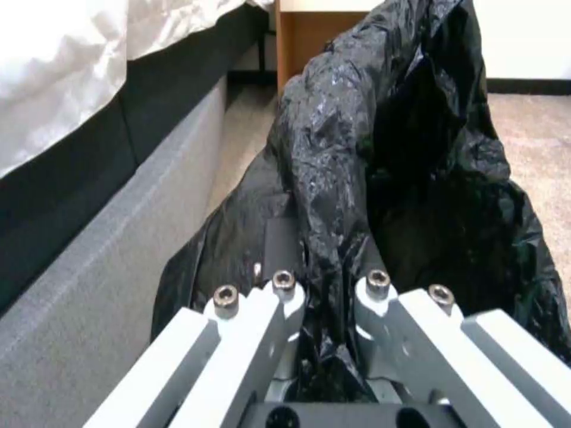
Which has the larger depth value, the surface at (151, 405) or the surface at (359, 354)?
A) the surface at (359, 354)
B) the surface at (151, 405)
A) the surface at (359, 354)
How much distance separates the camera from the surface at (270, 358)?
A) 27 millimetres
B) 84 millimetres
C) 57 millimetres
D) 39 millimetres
B) 84 millimetres
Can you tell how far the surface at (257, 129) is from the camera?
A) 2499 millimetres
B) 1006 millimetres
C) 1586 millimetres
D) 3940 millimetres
B) 1006 millimetres
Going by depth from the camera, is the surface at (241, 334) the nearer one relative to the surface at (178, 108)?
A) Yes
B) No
A) Yes
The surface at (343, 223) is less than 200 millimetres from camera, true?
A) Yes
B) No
A) Yes
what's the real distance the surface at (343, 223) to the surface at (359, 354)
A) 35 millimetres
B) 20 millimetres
A) 35 millimetres
